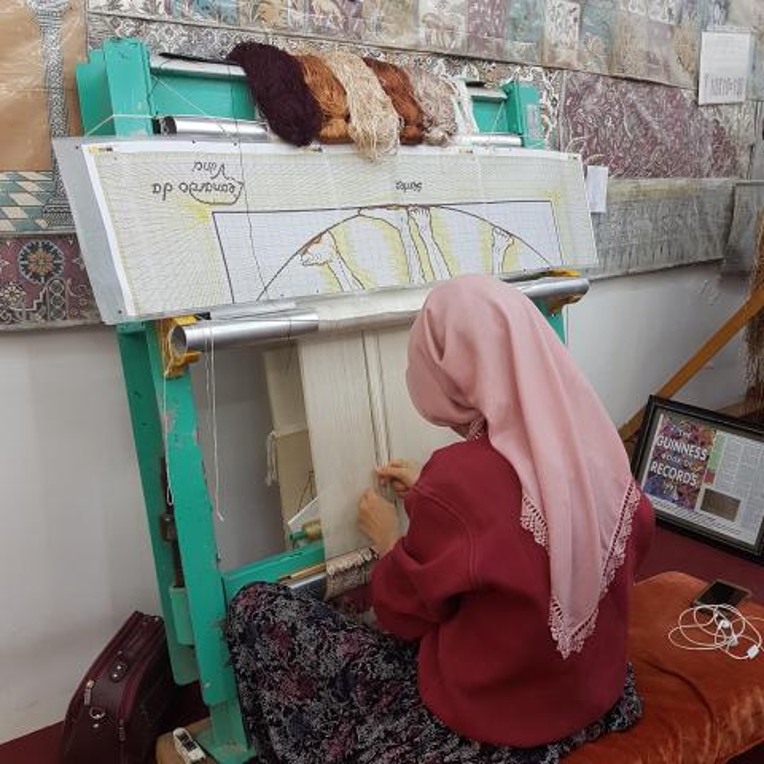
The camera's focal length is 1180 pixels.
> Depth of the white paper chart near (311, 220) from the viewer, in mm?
2669 millimetres
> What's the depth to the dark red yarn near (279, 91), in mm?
2588 millimetres
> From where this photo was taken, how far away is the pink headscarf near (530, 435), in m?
2.240 metres
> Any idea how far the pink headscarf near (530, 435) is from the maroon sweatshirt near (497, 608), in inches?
13.5 inches
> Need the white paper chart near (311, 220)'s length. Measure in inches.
44.7 inches
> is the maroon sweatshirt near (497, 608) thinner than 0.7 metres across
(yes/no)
yes
